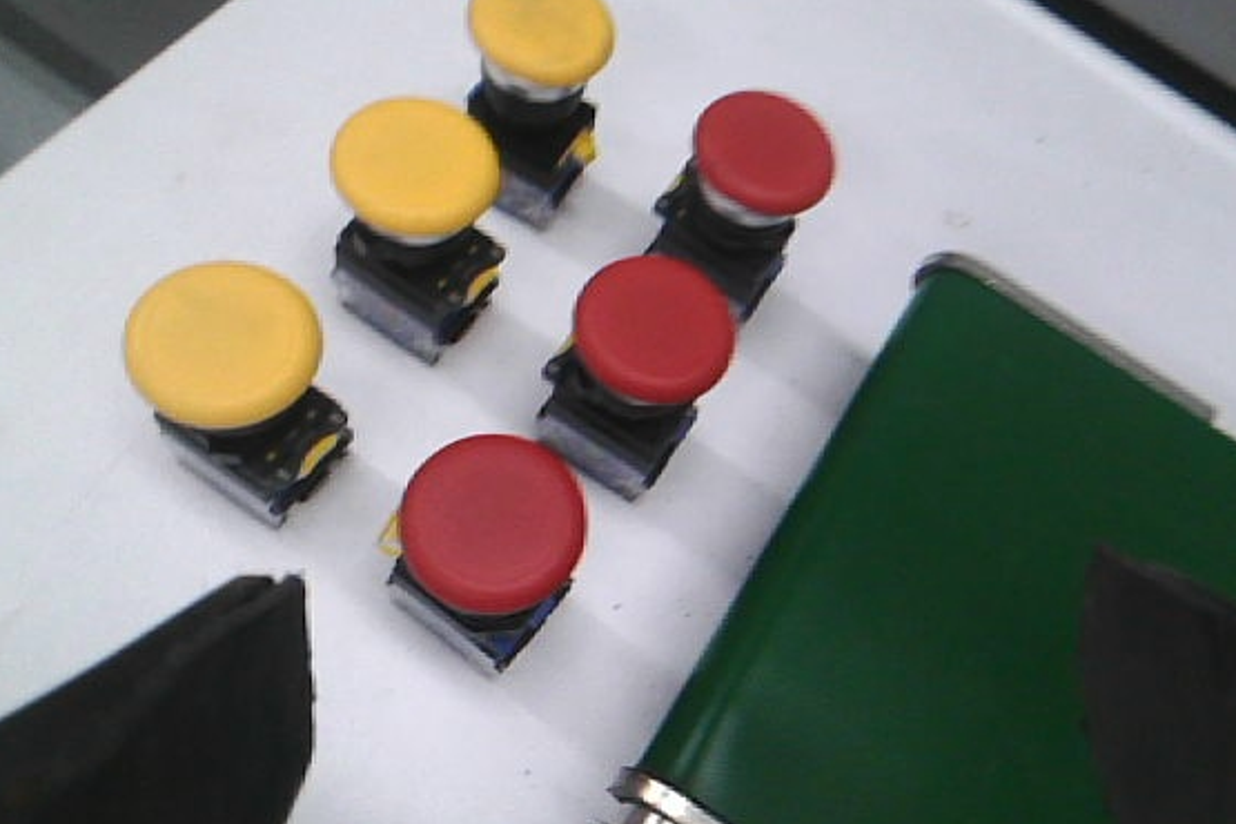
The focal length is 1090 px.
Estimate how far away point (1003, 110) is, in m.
0.40
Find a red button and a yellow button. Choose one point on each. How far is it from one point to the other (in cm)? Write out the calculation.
Red button: pixel (493, 511), depth ≈ 22.1 cm
Yellow button: pixel (226, 332), depth ≈ 22.4 cm
Difference across the image ≈ 6.6 cm
Depth difference = 22.4 - 22.1 = 0.3 cm
Distance = √(difference across the image² + depth difference²) = √(6.6² + 0.3²) = 6.6 cm
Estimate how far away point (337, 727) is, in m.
0.27
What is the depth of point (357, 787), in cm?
26.1
